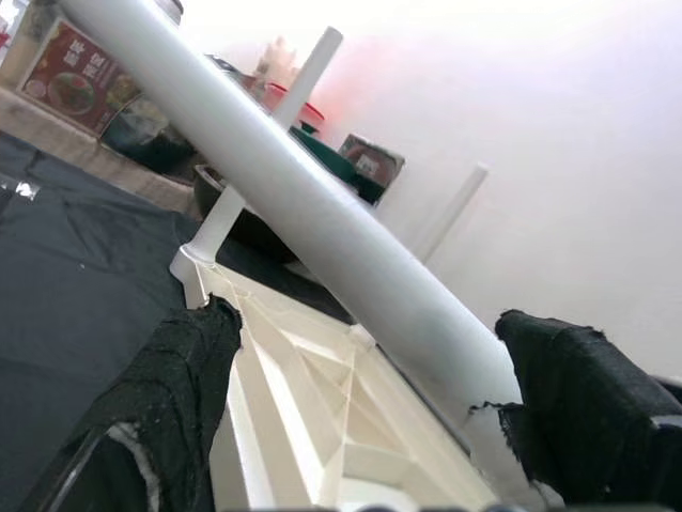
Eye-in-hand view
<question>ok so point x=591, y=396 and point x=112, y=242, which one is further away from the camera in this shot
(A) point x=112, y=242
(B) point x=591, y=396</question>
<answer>(A) point x=112, y=242</answer>
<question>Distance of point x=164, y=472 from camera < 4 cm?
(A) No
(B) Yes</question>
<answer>(A) No</answer>
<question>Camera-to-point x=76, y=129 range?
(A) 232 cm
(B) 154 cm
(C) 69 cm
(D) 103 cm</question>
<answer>(D) 103 cm</answer>
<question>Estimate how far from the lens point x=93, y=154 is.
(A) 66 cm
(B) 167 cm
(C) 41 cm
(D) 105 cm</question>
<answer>(D) 105 cm</answer>
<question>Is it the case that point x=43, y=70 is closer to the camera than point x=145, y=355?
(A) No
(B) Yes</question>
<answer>(A) No</answer>
